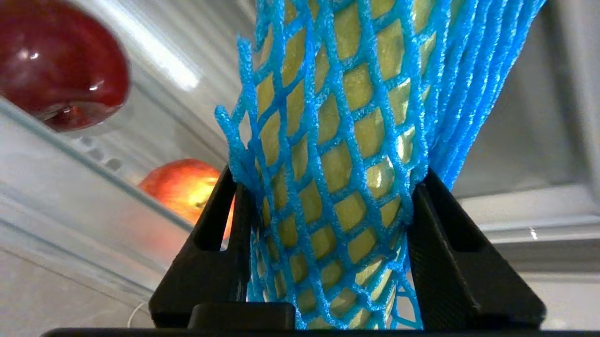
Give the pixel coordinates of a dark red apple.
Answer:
[61, 61]

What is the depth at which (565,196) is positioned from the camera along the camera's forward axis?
0.928 feet

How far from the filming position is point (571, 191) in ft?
0.926

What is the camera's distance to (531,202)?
298 millimetres

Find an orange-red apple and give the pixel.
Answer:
(183, 187)

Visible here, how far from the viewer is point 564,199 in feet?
0.926

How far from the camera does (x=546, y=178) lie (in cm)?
30.4

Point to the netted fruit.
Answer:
(347,116)

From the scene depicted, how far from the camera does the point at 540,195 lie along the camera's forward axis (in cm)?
29.7

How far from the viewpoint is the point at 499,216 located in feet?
1.017

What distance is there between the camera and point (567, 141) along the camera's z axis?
291mm
